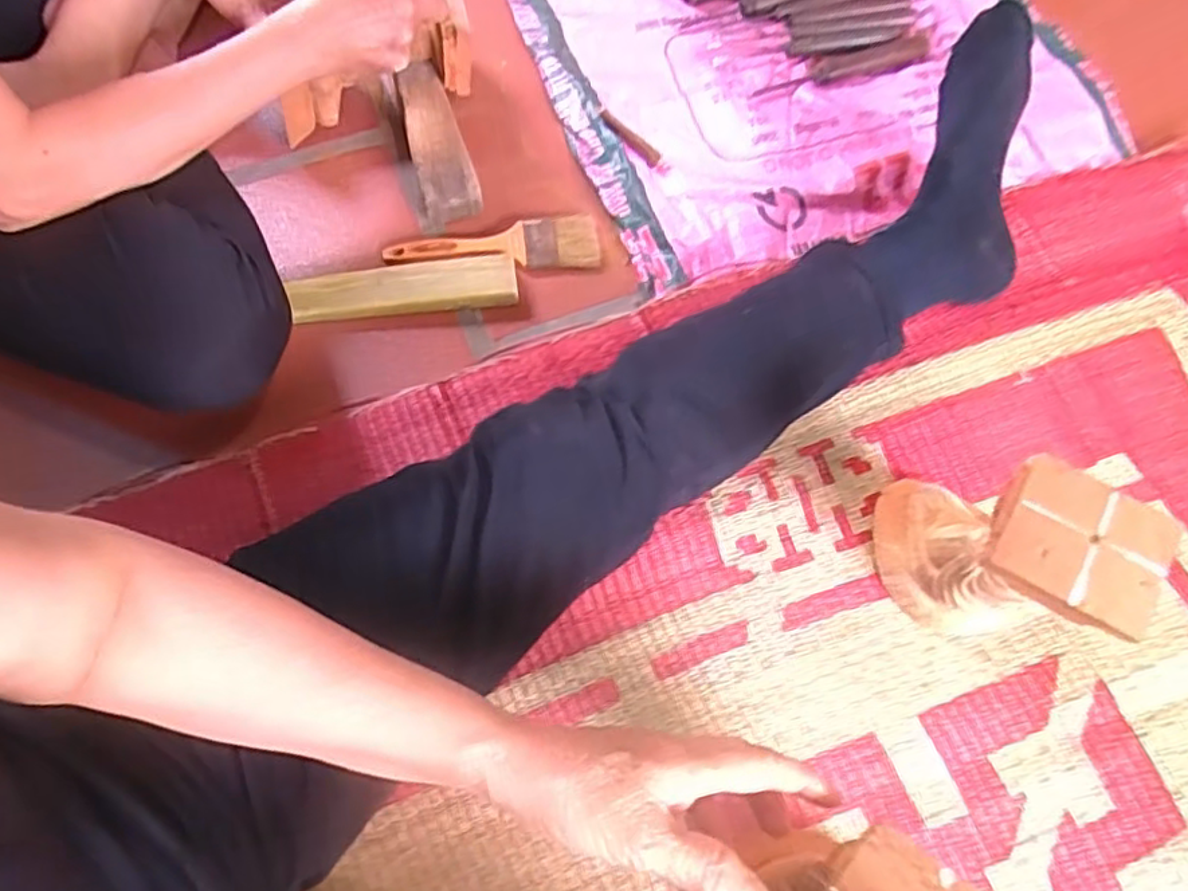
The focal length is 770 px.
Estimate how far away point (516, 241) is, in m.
0.658
